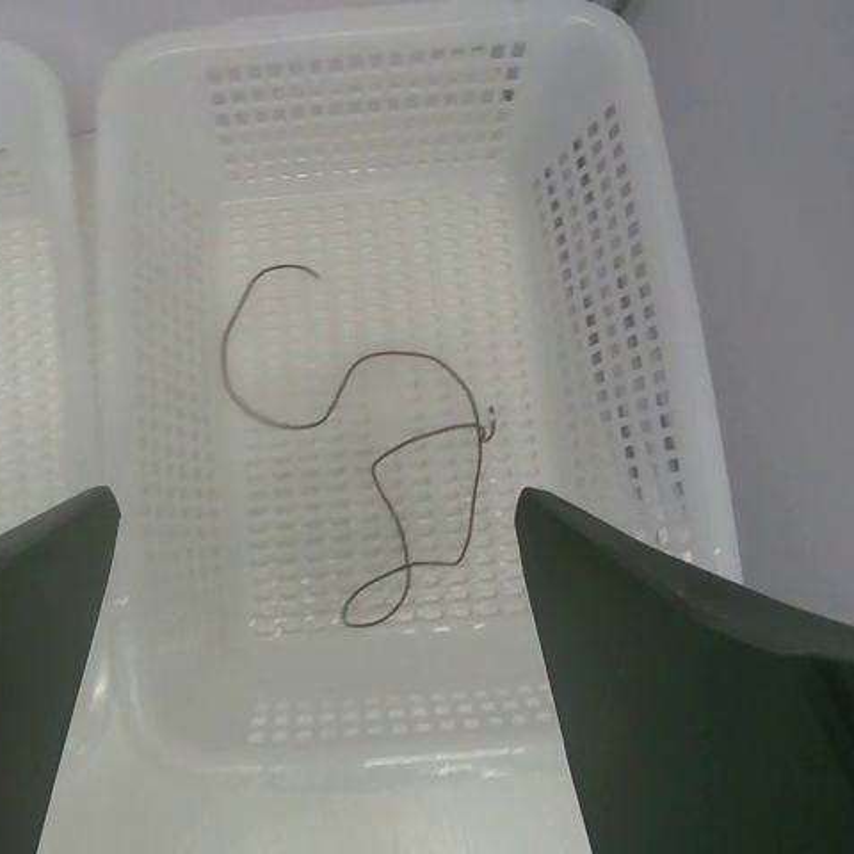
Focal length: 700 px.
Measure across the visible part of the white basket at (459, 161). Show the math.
Real span ~ 28.1 cm
Edge pixels: (105, 405), (706, 372)
Span in pixels = sqrt((706 - 105)**2 + (405 - 372)**2) = 602 px
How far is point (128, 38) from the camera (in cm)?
38.4
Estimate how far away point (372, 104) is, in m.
0.406
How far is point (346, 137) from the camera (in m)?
0.425
